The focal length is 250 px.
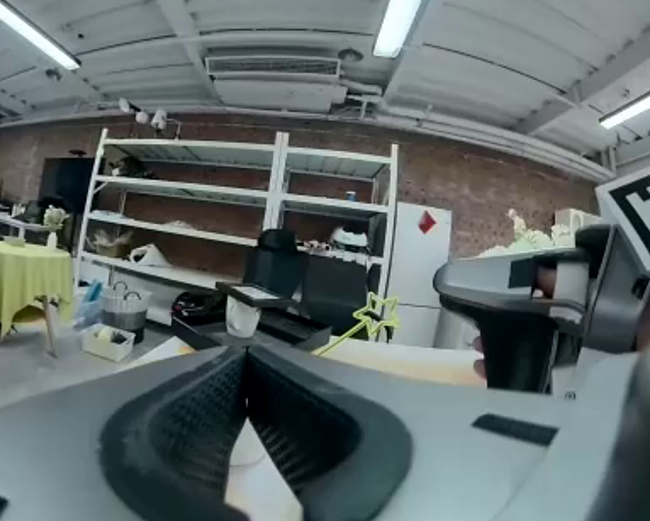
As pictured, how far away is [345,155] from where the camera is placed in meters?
2.090

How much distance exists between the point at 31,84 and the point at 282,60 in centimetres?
374.5

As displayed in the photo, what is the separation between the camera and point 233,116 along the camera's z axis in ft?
8.290

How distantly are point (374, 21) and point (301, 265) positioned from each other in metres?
2.002

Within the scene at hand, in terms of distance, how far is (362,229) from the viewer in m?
2.742

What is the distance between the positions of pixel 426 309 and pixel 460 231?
46.36 inches

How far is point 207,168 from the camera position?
248.4 centimetres

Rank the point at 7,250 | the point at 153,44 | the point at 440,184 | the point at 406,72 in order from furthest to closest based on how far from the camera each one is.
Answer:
the point at 440,184 → the point at 406,72 → the point at 153,44 → the point at 7,250

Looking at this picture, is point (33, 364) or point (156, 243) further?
point (156, 243)

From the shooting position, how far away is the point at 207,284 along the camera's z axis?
1860 millimetres

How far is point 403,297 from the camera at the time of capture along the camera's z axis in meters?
2.225

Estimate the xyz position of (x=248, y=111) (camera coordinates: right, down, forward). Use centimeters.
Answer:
(-77.2, -166.4, 245.7)

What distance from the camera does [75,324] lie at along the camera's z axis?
1498 mm

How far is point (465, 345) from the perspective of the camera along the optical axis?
7.721 ft

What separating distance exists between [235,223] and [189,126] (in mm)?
1358

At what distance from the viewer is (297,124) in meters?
2.629

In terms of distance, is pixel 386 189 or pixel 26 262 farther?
pixel 386 189

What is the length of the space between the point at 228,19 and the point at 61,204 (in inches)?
109.42

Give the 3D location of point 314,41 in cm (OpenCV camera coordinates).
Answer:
(3.8, -192.0, 183.6)

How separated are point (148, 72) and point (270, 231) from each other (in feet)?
8.207

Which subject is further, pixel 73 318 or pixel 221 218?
pixel 221 218

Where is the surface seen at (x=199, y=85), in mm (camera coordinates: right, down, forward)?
(-1409, -2134, 2394)

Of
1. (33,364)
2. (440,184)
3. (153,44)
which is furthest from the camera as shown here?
(440,184)
